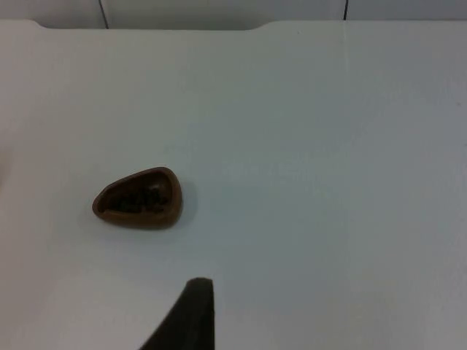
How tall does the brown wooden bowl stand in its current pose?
2cm
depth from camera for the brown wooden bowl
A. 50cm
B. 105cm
A.
